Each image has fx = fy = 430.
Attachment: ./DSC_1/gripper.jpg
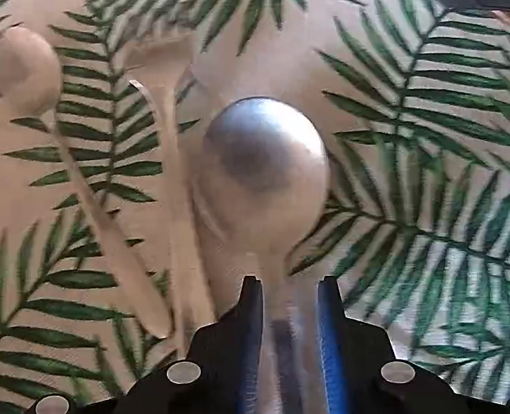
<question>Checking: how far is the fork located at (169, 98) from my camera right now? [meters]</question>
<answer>0.159 meters.</answer>
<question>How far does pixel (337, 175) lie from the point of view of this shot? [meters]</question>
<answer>0.148 meters.</answer>
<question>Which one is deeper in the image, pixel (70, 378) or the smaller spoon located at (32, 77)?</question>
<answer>The smaller spoon located at (32, 77).</answer>
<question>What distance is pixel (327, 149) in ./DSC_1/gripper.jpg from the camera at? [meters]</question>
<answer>0.152 meters.</answer>
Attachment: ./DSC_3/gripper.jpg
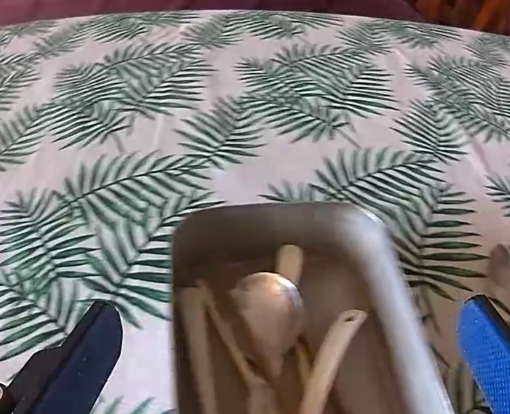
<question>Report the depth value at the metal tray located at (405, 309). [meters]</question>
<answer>0.213 meters.</answer>
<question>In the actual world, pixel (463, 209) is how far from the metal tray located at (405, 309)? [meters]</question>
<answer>0.160 meters.</answer>
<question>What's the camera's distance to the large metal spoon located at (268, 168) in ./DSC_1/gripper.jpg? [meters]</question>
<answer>0.145 meters.</answer>
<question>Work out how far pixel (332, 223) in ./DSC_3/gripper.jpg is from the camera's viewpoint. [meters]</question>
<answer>0.261 meters.</answer>
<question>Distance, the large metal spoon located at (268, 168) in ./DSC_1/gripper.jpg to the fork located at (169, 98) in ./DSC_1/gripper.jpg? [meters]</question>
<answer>0.049 meters.</answer>
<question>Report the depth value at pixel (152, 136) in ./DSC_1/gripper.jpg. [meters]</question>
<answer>0.156 meters.</answer>
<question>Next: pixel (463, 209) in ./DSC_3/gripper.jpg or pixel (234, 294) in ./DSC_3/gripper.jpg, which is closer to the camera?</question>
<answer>Pixel (234, 294) in ./DSC_3/gripper.jpg.</answer>
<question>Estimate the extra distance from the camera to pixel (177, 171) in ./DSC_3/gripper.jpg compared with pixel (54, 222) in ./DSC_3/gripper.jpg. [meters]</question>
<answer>0.048 meters.</answer>
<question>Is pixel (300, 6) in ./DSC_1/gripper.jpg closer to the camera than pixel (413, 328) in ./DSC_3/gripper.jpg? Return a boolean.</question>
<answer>True</answer>
